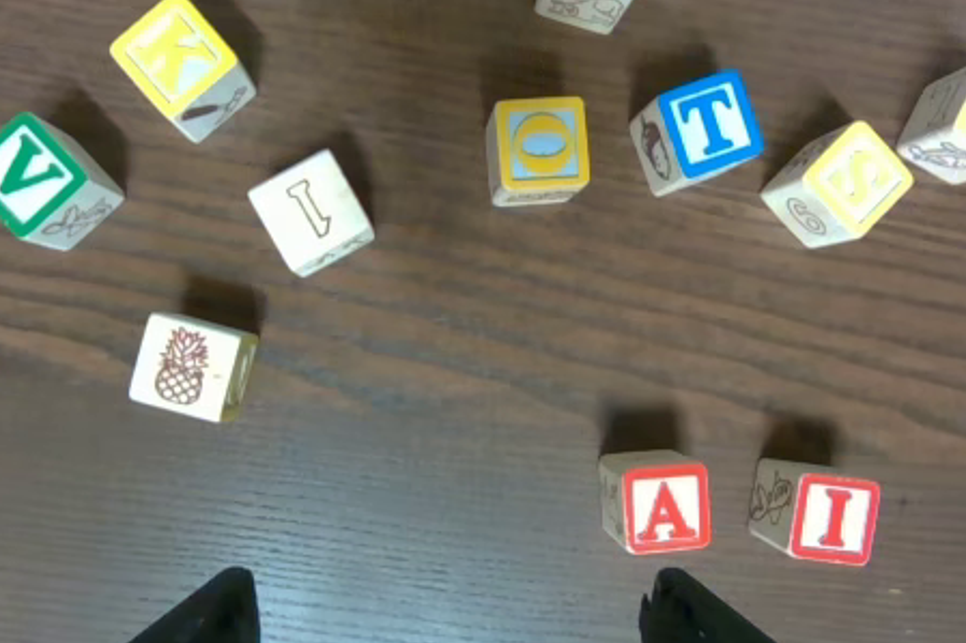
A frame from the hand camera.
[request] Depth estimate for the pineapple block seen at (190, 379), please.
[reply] 8.9 in.
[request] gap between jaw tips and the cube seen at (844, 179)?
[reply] 8.6 in.
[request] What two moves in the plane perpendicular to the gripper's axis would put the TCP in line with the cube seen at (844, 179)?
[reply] Right: 5.4 in; up: 0.9 in.
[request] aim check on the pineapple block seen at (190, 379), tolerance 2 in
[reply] Nope.
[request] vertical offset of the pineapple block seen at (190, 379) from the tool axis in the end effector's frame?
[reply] Down: 1.3 in.
